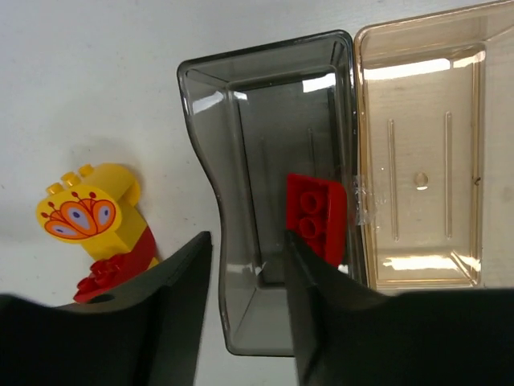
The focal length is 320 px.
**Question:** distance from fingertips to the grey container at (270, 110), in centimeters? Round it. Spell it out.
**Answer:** nine centimetres

